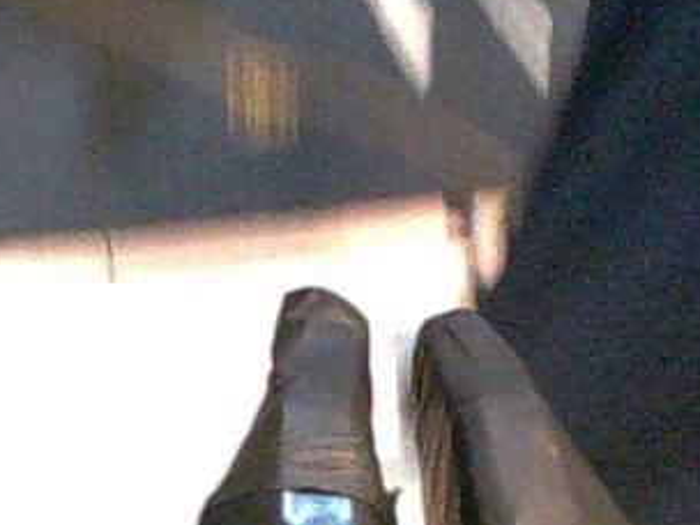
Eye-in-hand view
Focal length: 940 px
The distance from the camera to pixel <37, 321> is 89.4 cm.
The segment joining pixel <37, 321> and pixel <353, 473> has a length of 88.1 cm.
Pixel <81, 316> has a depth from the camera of 91.1 cm.
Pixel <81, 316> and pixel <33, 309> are 4.7 cm apart.
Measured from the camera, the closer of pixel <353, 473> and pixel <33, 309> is pixel <353, 473>.
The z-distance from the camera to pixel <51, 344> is 88.3 cm.
